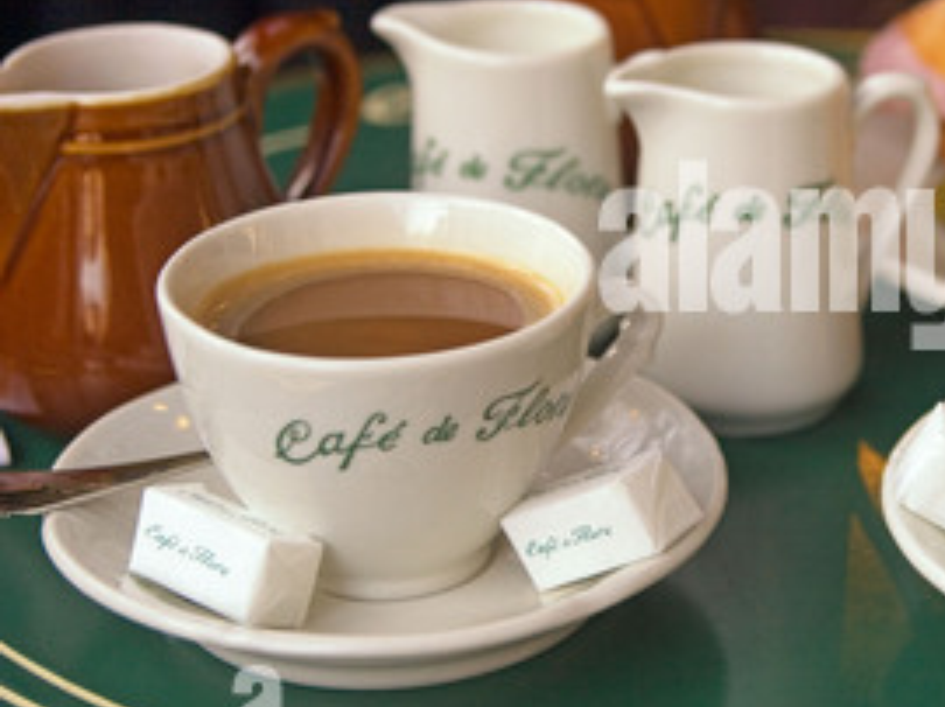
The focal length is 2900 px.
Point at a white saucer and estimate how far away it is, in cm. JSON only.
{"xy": [407, 624], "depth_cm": 60.4}
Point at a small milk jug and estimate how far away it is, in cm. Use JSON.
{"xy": [754, 222], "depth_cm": 69.5}
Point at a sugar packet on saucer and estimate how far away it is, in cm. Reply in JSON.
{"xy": [600, 519], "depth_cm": 60.7}
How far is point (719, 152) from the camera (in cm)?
69.1
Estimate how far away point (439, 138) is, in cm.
73.4
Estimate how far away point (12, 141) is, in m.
0.66
